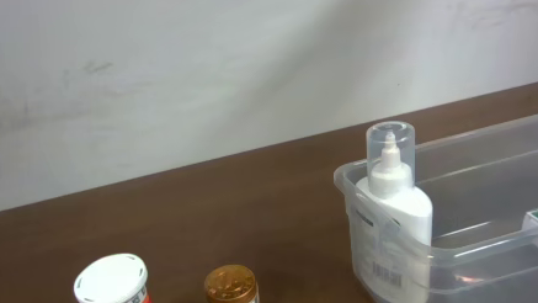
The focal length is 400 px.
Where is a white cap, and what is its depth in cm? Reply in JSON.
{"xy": [113, 277], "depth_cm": 17.9}
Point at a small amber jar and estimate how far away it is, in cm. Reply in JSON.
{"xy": [230, 281], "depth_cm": 29.6}
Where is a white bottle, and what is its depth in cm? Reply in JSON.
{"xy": [395, 270], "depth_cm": 26.2}
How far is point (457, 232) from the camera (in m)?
0.369
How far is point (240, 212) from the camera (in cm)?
48.0
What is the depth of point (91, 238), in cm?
48.6
